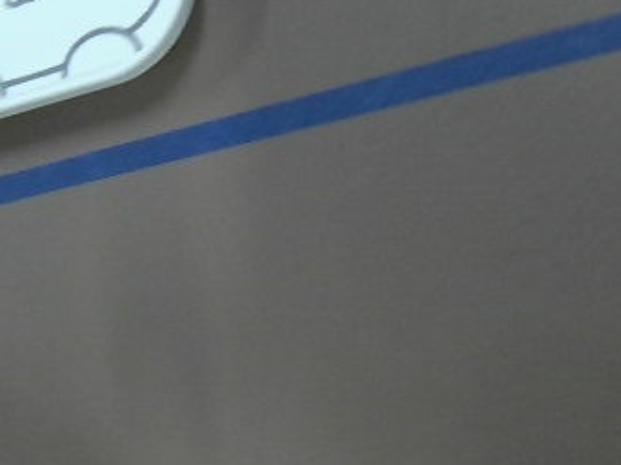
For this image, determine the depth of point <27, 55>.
Maybe 30.6 centimeters.
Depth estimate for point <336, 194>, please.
About 26.0 centimeters from the camera.
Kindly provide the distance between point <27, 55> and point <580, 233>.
Roughly 19.7 centimeters in a straight line.
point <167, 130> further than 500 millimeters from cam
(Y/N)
N
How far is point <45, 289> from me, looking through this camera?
29.4 centimeters or so.
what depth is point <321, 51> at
Somewhere near 26.6 centimeters.
